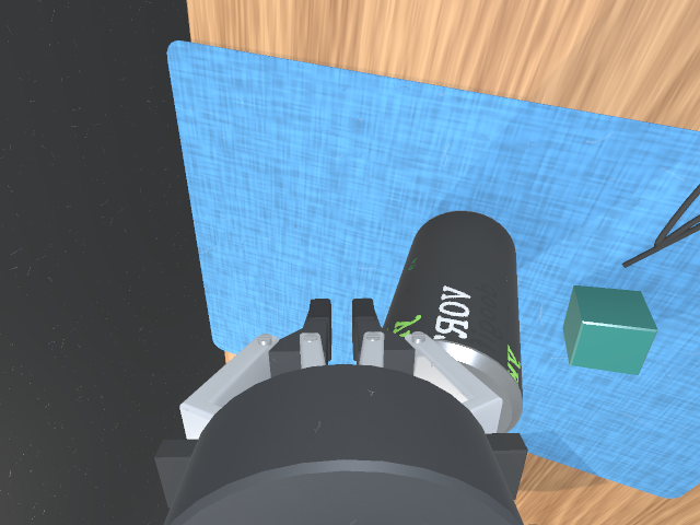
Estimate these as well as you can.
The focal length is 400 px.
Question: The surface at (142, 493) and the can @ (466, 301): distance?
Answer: Best guess: 110.5 cm.

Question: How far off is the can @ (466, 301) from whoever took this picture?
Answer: Its depth is about 17.3 cm.

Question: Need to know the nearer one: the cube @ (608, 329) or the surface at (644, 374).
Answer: The cube @ (608, 329) is the nearer one.

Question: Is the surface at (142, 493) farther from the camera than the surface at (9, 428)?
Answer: yes

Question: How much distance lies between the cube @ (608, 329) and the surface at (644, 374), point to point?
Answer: Close to 8.8 cm.

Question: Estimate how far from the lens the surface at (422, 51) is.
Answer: Estimated at 20.6 cm.

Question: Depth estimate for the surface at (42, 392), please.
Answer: About 59.5 cm from the camera.

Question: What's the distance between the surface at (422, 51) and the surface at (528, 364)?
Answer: It comes to 23.0 cm.

